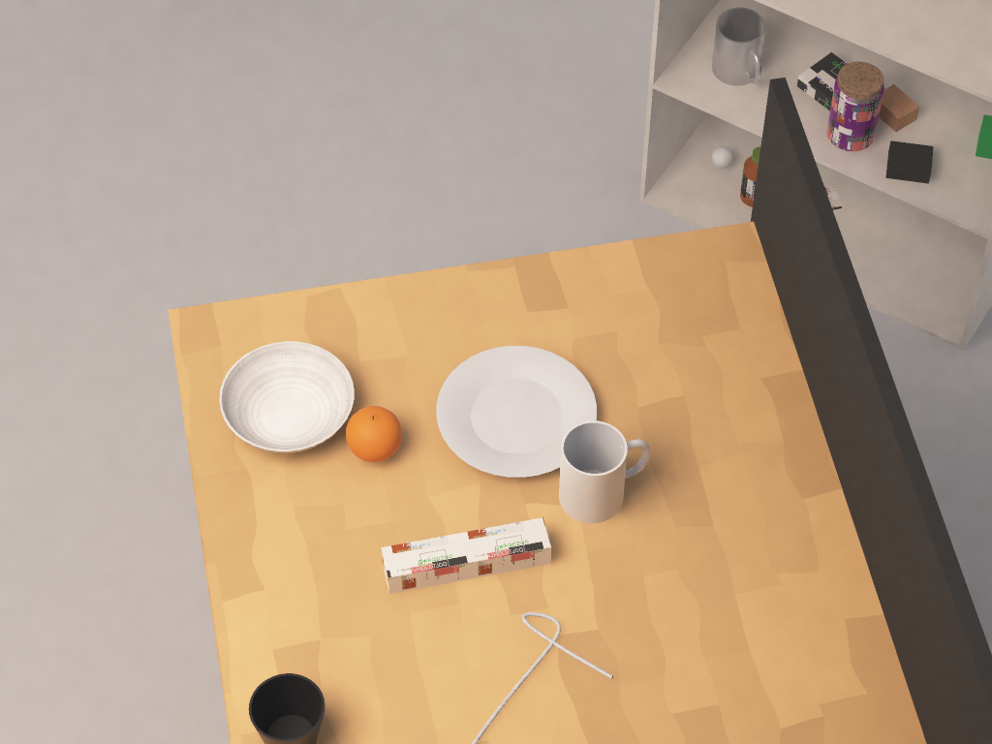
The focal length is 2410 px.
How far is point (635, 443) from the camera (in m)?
2.948
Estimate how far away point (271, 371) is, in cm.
310.6
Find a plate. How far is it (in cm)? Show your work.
Position in the image: (512, 410)
Edges: (458, 365), (560, 445)
Size in the image = sqrt((560 - 458)^2 + (445 - 365)^2) = 130 px
Real size ≈ 17.4 cm
Distance = focal length * real size / size in the image = 2410 * 17.4 / 130 = 322.6 cm
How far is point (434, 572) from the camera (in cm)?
291.0
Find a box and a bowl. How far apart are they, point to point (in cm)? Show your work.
Box: pixel (466, 555), depth ≈ 291.6 cm
Bowl: pixel (287, 396), depth ≈ 309.7 cm
Difference across the image ≈ 30.1 cm
Depth difference = 309.7 - 291.6 = 18.1 cm
Straight-line distance = sqrt(difference across the image^2 + depth difference^2) = sqrt(30.1^2 + 18.1^2) = 35.1 cm
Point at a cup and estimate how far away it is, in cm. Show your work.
Position in the image: (287, 709)
Edges: (249, 708), (324, 708)
Size in the image = 324 - 249 = 75 px
Real size ≈ 8.6 cm
Distance = focal length * real size / size in the image = 2410 * 8.6 / 75 = 276.3 cm
